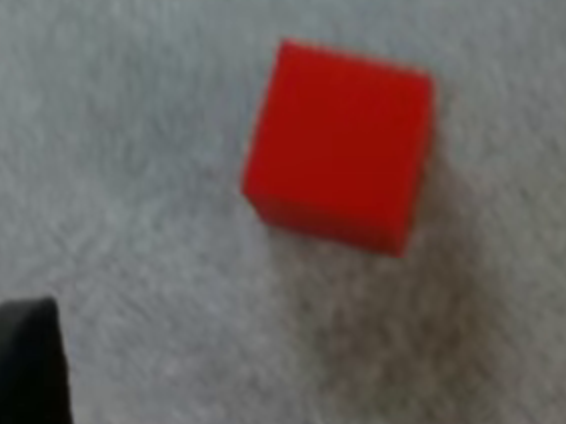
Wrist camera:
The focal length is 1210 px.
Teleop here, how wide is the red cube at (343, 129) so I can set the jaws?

About 4.1 cm, judging by the image.

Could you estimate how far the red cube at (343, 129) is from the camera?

Somewhere near 29.5 cm.

